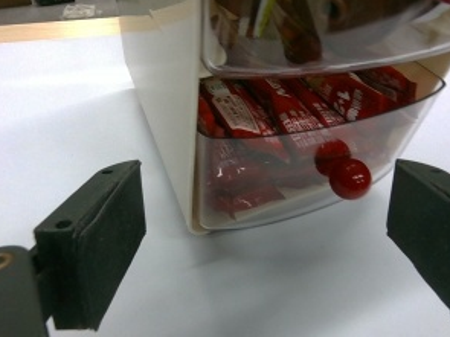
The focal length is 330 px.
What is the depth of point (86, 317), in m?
0.067
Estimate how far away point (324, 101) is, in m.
0.169
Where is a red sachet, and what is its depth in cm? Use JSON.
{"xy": [351, 96], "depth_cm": 16.2}
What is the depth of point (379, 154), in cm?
17.1
